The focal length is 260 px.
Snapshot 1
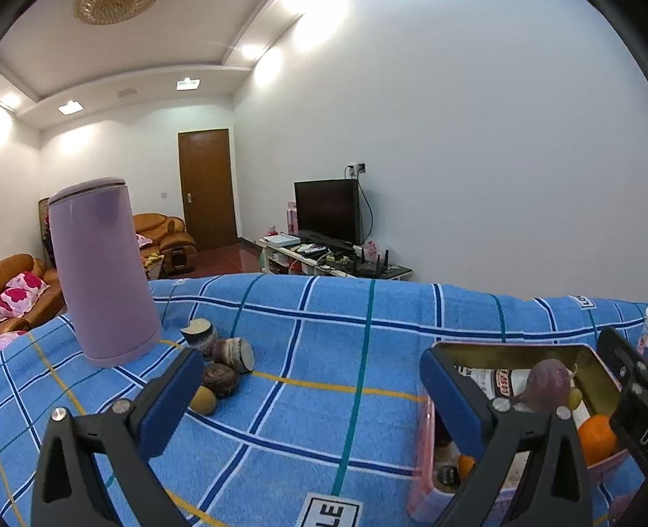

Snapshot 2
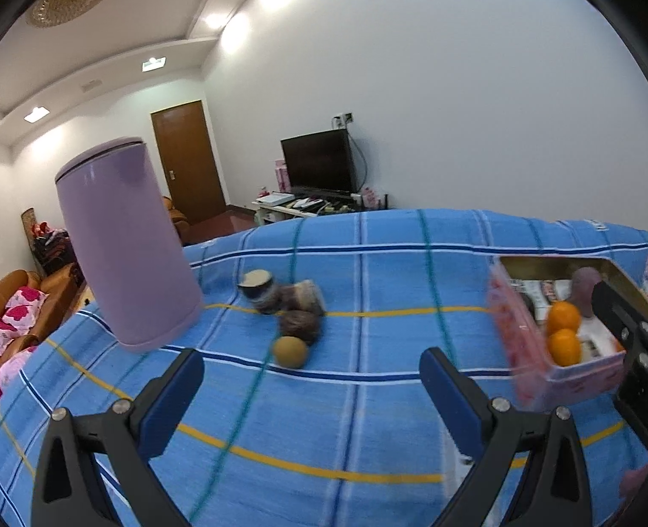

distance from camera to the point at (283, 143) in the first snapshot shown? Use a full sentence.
Measured from the camera, the point at (283, 143) in the first snapshot shown is 2.578 m away.
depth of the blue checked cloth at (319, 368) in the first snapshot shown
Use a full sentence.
The estimated depth of the blue checked cloth at (319, 368) in the first snapshot shown from the camera is 0.249 m.
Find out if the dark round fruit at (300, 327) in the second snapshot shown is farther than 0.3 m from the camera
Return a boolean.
false
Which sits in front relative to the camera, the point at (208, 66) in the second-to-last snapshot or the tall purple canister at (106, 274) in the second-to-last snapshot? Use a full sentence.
Measured from the camera, the closer of the point at (208, 66) in the second-to-last snapshot and the tall purple canister at (106, 274) in the second-to-last snapshot is the tall purple canister at (106, 274) in the second-to-last snapshot.
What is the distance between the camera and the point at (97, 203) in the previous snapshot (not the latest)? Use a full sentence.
The camera sees the point at (97, 203) in the previous snapshot (not the latest) at a depth of 0.203 m.
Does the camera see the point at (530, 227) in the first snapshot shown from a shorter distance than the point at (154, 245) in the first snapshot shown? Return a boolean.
true
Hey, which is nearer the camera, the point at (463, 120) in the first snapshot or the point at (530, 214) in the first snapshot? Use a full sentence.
For the point at (463, 120) in the first snapshot versus the point at (530, 214) in the first snapshot, closer to the camera is the point at (530, 214) in the first snapshot.
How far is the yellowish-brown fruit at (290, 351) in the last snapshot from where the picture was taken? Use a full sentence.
The yellowish-brown fruit at (290, 351) in the last snapshot is at a depth of 0.199 m.
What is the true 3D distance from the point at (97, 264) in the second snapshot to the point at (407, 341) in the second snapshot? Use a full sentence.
The segment joining the point at (97, 264) in the second snapshot and the point at (407, 341) in the second snapshot has a length of 0.313 m.
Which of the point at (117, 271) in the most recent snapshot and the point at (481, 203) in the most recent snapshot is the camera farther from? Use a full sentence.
Of the two, the point at (117, 271) in the most recent snapshot and the point at (481, 203) in the most recent snapshot, the farther is the point at (481, 203) in the most recent snapshot.
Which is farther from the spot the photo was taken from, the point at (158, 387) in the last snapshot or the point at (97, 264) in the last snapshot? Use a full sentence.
Comparing how far the point at (158, 387) in the last snapshot and the point at (97, 264) in the last snapshot are from the camera, the farther is the point at (97, 264) in the last snapshot.
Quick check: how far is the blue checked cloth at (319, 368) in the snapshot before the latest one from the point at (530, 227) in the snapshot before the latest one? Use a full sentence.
From the blue checked cloth at (319, 368) in the snapshot before the latest one to the point at (530, 227) in the snapshot before the latest one it is 1.170 m.
